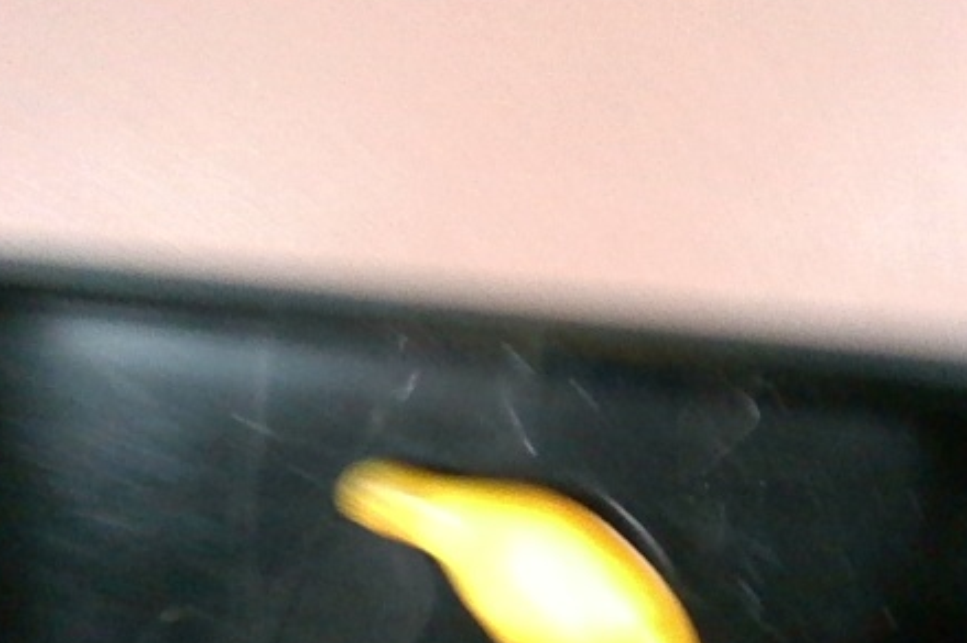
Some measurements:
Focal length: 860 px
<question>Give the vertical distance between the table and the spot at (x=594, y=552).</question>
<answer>29 mm</answer>
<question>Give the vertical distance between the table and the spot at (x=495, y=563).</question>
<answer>28 mm</answer>
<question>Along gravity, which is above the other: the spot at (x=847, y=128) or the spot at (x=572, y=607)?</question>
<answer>the spot at (x=572, y=607)</answer>
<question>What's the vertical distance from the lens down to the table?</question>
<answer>216 mm</answer>
